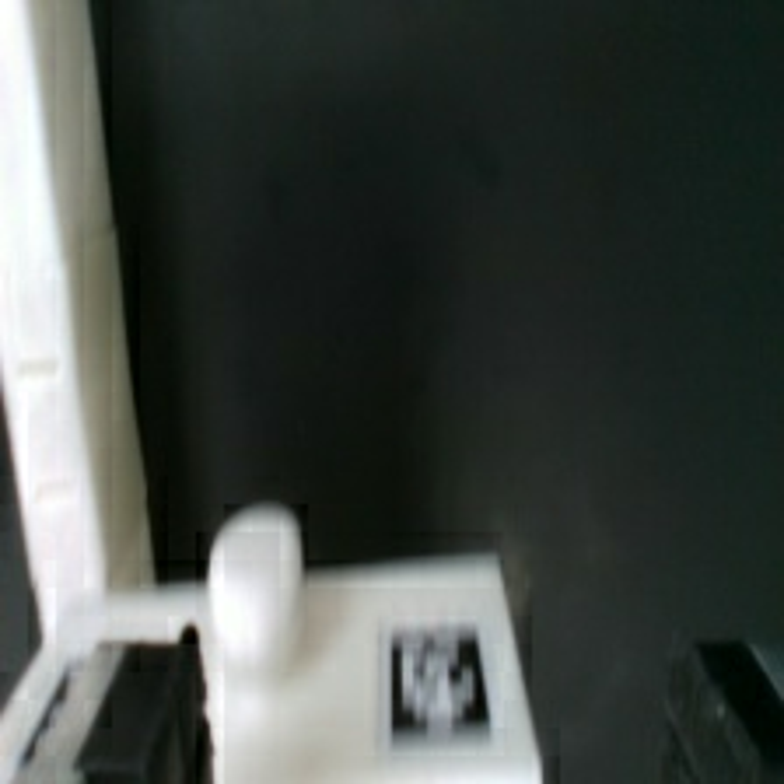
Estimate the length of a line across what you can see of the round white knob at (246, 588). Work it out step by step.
Actual span ≈ 1.8 cm
Edge pixels: (208, 588), (299, 588)
Span in pixels = 299 − 208 = 91 px
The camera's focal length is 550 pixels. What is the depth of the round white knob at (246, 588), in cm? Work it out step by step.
Depth = focal length × actual span / span in pixels = 550 × 1.8 / 91 = 10.9 cm
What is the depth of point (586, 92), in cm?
16.7
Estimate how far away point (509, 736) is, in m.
0.105
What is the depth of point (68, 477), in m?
0.159
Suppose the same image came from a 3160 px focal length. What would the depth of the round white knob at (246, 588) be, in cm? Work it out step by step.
Depth = focal length × actual span / span in pixels = 3160 × 1.8 / 91 = 62.5 cm
